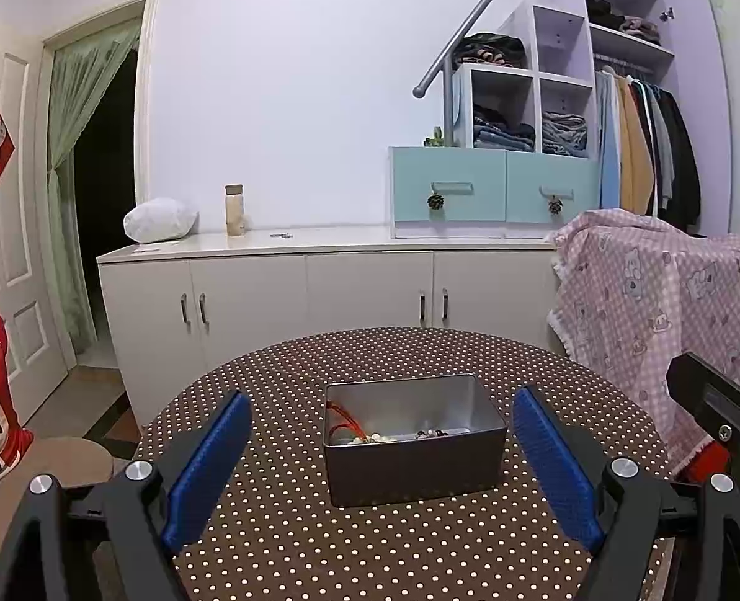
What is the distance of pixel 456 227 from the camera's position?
117.8 centimetres

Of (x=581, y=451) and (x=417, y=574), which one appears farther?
(x=417, y=574)

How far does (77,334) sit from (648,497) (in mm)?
2648

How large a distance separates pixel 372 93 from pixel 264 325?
0.976m

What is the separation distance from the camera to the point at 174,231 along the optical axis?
1.349 metres

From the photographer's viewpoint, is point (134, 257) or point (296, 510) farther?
point (134, 257)

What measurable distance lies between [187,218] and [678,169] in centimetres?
191.9

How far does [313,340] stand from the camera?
23.60 inches

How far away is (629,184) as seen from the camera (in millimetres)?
1035

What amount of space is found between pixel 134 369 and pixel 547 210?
1.548 m

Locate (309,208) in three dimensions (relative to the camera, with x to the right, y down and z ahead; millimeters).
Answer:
(-243, -367, 1500)

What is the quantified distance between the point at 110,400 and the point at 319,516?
5.943 ft

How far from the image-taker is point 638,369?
2.572 ft

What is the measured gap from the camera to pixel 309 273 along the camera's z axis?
43.64 inches

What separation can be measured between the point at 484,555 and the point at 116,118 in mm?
2333

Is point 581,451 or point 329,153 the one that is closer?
point 581,451

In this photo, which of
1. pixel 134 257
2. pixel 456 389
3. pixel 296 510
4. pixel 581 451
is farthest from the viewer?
pixel 134 257

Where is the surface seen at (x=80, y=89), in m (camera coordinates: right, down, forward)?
(-1.601, -1.133, 1.410)

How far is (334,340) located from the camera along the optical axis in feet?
1.982

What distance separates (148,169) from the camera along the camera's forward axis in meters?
1.439

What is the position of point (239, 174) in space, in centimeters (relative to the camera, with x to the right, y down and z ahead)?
(-54.1, -51.3, 145.5)

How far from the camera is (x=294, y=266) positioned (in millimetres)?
1103

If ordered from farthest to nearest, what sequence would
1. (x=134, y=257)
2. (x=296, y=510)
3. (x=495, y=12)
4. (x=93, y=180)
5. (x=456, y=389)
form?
1. (x=93, y=180)
2. (x=495, y=12)
3. (x=134, y=257)
4. (x=456, y=389)
5. (x=296, y=510)
